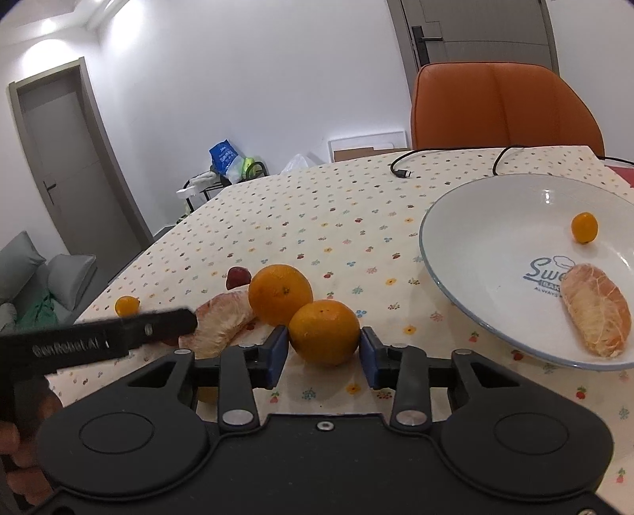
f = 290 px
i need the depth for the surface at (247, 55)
The depth is 1.46 meters.
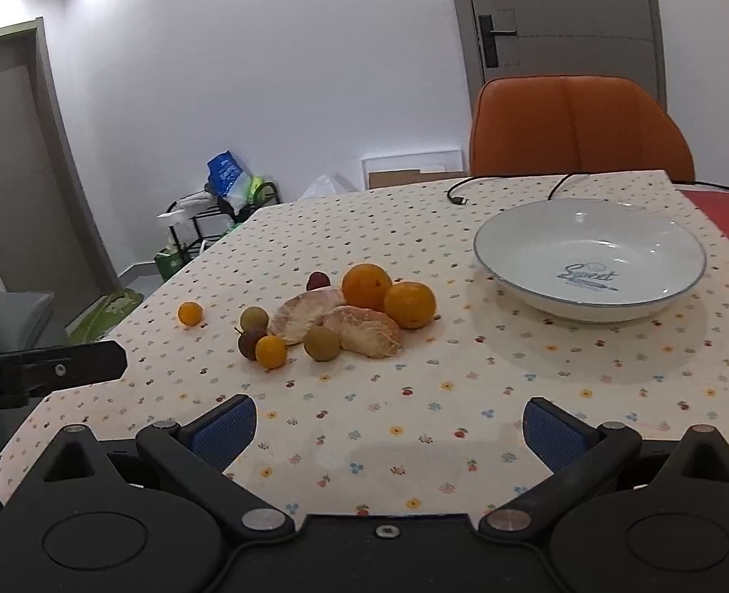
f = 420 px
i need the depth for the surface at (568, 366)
The depth is 0.25 meters.
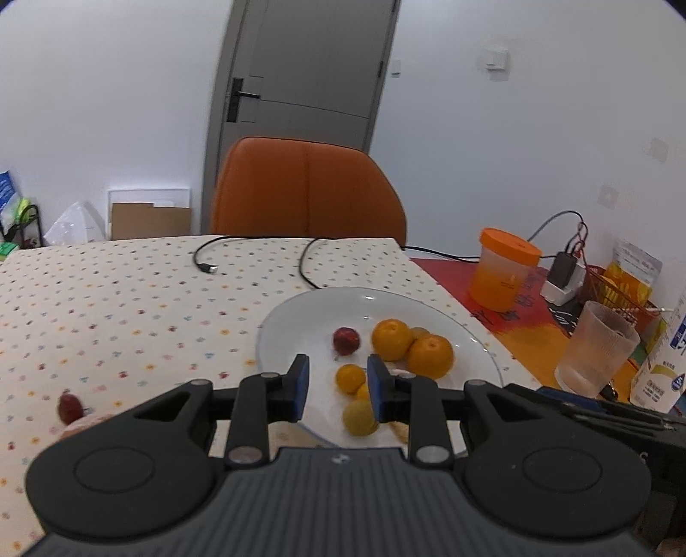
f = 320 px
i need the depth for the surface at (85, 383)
The depth is 0.19 meters.
